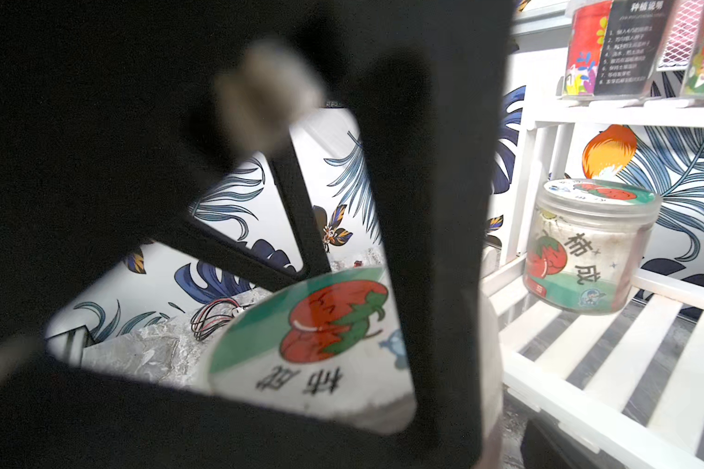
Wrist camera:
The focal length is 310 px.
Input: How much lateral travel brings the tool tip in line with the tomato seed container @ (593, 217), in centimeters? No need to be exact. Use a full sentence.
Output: For the fingers to line up with the tomato seed container @ (593, 217), the hand should shift 16 cm right.
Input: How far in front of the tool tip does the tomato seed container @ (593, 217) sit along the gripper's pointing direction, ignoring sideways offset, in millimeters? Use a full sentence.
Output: Projected onto the approach axis, the distance from the fingertips to the tomato seed container @ (593, 217) comes to 156 mm.
